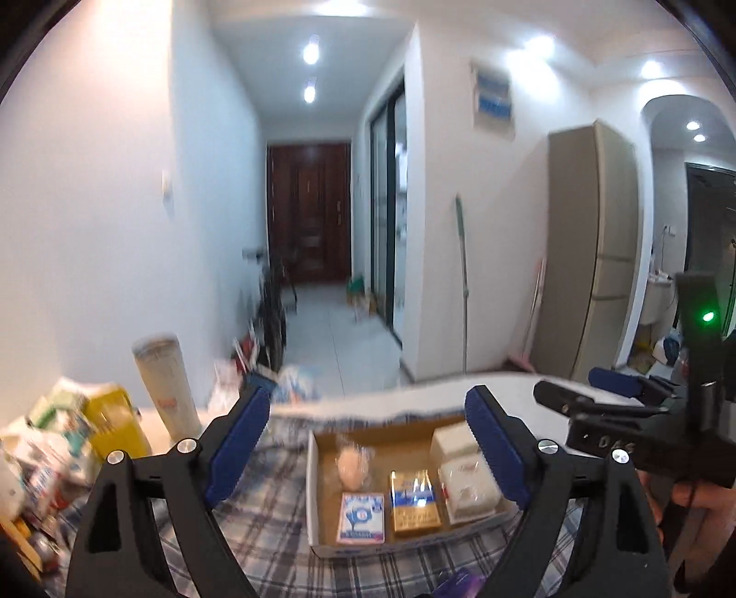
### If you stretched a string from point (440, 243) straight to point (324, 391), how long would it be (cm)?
about 116.0 cm

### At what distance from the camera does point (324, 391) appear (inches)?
about 70.1 in

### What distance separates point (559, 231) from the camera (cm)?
about 149.1 cm

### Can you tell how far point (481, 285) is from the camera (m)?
about 1.603 m

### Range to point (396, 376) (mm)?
about 1952 mm

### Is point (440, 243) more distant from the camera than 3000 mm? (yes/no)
no

